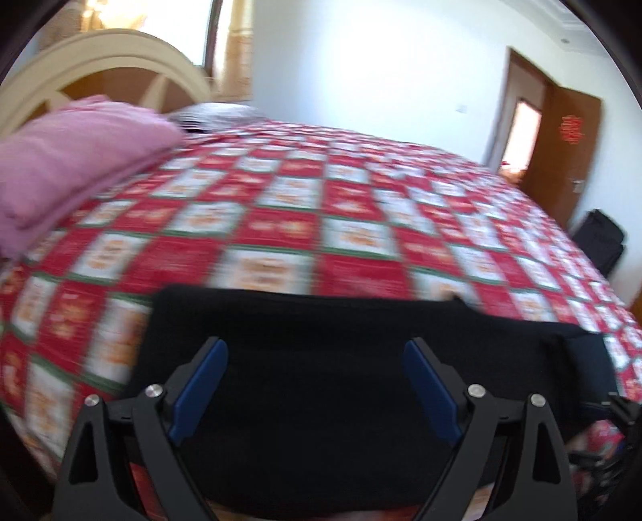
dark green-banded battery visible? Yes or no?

No.

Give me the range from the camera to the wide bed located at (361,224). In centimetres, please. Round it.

33 cm.

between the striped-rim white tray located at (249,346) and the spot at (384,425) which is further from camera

I don't see a striped-rim white tray.

